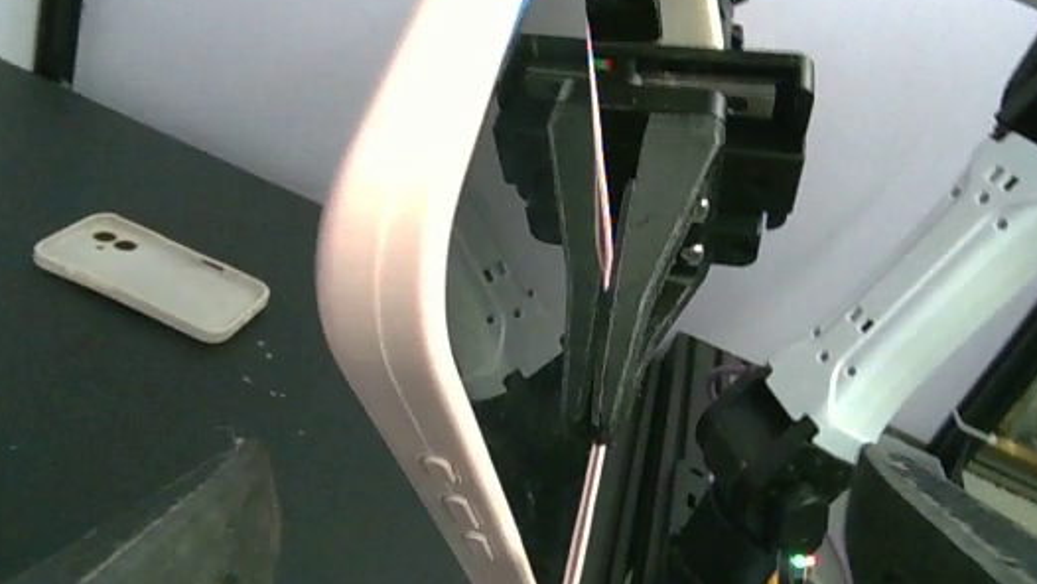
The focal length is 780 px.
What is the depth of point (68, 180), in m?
0.637
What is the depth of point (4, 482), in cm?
39.4
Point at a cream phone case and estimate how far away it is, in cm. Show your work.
Location: (105, 253)
Edges: (59, 232), (249, 319)
Span in pixels = sqrt((249 - 59)^2 + (319 - 232)^2) = 209 px
Physical span: about 15.8 cm
Distance from the camera = focal length * physical span / span in pixels = 780 * 15.8 / 209 = 59.0 cm
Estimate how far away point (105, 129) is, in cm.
73.1
